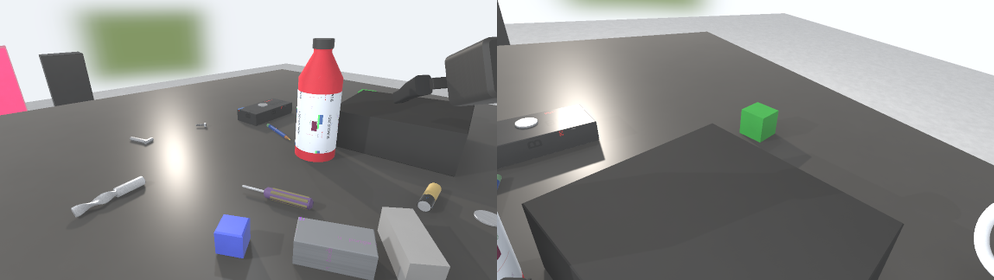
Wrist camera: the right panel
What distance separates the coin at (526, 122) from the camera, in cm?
35.8

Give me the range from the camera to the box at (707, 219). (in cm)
20.8

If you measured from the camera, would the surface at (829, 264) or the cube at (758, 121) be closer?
surface at (829, 264)

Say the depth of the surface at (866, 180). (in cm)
36.8

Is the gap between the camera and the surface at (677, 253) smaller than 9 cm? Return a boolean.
false

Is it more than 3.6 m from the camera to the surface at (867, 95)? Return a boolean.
false

